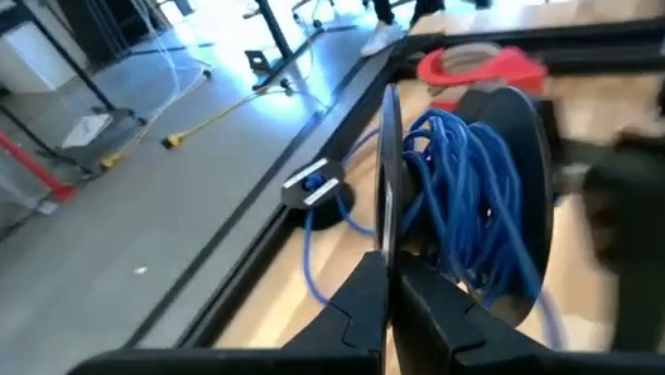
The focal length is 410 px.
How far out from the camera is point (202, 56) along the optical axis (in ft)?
13.00

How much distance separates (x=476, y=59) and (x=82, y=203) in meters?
2.82

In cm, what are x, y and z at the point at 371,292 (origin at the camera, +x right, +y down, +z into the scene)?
(0.8, 2.1, 7.9)

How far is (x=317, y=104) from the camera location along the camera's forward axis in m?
2.56

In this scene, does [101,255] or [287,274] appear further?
[101,255]

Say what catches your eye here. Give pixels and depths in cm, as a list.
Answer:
- black spool [535, 163]: 11.4 cm

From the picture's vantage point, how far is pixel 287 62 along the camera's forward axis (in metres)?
3.16

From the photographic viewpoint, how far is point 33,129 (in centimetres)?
355.5

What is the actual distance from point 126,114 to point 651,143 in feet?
11.82

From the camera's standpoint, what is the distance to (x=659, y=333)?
10.2cm

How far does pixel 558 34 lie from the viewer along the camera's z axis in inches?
18.25

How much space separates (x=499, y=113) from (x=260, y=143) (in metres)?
2.35

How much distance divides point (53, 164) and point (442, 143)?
12.163 feet

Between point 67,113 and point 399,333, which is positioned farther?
point 67,113

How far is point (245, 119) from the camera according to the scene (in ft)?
8.98

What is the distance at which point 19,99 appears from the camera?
386.0cm

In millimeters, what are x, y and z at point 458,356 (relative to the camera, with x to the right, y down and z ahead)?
(18, 24, 55)

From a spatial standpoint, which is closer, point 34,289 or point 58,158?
point 34,289
